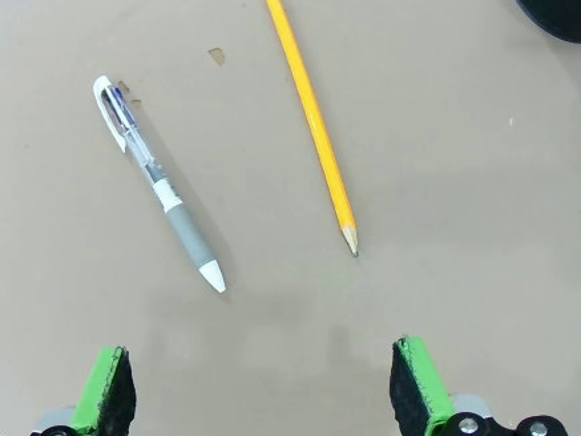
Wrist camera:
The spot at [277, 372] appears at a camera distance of 0.240m.
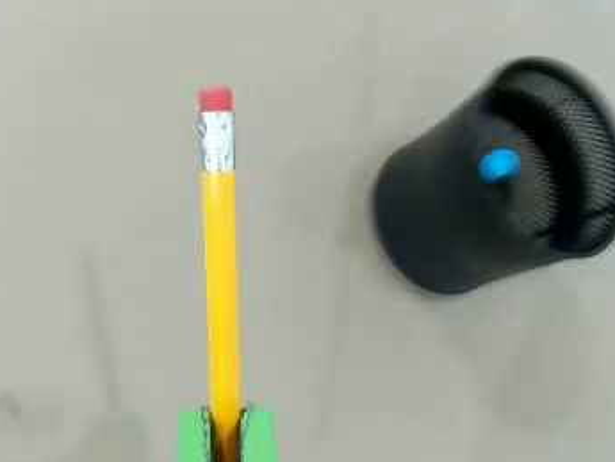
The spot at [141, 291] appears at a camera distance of 0.274m.
